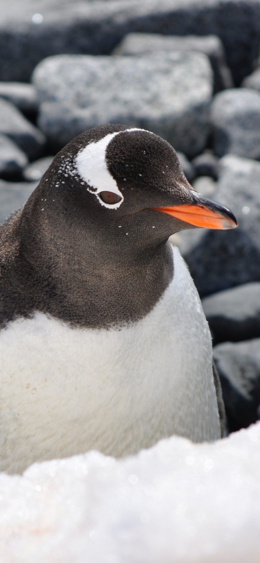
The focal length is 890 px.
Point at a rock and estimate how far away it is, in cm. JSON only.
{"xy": [126, 96], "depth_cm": 197.9}
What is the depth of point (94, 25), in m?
2.34
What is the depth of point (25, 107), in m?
2.12
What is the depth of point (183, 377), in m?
0.90
